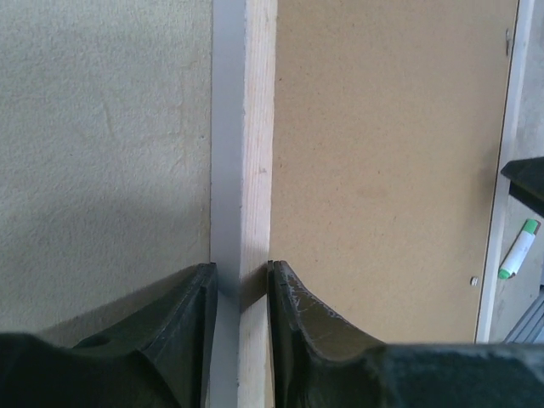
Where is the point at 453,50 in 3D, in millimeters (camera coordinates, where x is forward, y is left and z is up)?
(274, -135, 114)

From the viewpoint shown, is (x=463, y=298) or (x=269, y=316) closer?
(x=269, y=316)

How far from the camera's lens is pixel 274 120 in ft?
0.523

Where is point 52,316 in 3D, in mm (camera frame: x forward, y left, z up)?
(113, 70, -36)

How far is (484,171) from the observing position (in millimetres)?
354

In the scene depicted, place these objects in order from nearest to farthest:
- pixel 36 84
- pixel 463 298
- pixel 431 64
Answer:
pixel 36 84 → pixel 431 64 → pixel 463 298

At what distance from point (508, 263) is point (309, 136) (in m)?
0.400

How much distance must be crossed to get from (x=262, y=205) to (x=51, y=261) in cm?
7.6

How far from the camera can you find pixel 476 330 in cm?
40.3

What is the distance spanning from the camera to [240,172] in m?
0.138

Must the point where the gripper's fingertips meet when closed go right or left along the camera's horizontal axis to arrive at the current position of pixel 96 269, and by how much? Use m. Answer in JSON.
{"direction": "left", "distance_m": 0.047}

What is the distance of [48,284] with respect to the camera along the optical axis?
0.365 ft

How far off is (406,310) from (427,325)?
4.6cm

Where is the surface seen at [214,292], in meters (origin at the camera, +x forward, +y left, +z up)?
(0.128, 0.020, -0.031)

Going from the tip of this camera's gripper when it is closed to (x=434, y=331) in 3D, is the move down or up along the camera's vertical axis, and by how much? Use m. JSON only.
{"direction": "down", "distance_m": 0.084}

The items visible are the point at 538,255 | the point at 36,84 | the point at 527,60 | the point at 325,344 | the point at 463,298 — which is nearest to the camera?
the point at 325,344

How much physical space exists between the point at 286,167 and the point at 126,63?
79 millimetres

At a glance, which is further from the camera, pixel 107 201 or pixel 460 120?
pixel 460 120

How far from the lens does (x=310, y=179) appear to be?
0.593 ft

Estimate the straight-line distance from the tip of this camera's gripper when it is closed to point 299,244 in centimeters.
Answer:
4.3

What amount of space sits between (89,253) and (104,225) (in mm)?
10

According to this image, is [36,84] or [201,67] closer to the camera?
[36,84]

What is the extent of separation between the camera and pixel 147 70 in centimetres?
12.5

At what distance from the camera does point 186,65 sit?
0.441 feet

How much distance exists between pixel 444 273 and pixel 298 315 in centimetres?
27.2

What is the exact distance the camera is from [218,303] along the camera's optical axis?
14.7 cm

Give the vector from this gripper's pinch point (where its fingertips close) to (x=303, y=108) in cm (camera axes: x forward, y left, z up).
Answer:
(2.4, -2.7, 7.1)
